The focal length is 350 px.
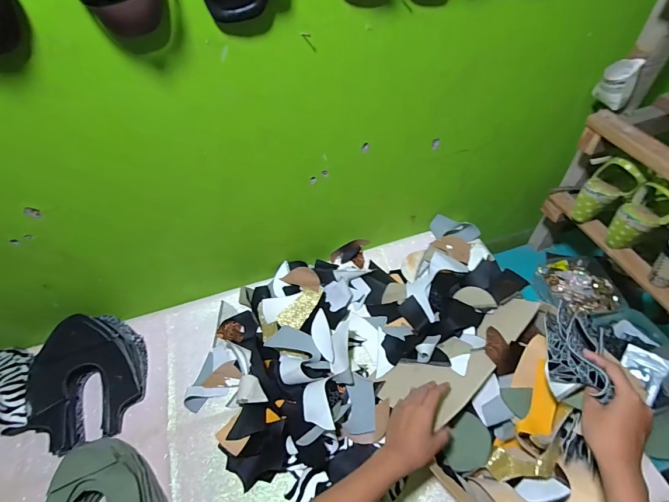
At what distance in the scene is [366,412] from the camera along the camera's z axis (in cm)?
63.5

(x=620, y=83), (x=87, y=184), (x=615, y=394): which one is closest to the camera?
(x=615, y=394)

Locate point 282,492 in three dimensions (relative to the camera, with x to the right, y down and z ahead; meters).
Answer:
(-0.087, 0.409, 0.593)

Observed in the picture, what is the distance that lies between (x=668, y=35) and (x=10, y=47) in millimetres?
975

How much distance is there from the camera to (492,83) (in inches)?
25.28

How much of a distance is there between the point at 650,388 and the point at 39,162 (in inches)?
57.28

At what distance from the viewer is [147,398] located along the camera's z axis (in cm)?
70.3

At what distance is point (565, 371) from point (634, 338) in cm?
51.0

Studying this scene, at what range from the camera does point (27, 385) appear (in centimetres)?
68.4

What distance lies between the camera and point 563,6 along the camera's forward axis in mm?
562

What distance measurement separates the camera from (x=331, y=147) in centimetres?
68.1

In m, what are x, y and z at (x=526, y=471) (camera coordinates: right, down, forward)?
(0.284, 0.327, 0.520)

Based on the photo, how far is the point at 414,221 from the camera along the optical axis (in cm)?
87.6

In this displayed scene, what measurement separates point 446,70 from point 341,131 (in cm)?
20.4

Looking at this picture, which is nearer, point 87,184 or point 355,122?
point 355,122

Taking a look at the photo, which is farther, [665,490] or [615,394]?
[665,490]

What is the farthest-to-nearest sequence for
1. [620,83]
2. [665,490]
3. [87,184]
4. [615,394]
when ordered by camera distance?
[87,184] → [620,83] → [665,490] → [615,394]

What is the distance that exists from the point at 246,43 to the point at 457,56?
0.342 meters

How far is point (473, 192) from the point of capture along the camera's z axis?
0.866 meters

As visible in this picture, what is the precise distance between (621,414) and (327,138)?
589mm

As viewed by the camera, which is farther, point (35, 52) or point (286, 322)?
point (286, 322)

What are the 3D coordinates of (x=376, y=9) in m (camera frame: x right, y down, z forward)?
(0.059, -0.336, 0.487)

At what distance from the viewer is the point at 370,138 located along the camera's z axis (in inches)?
26.51
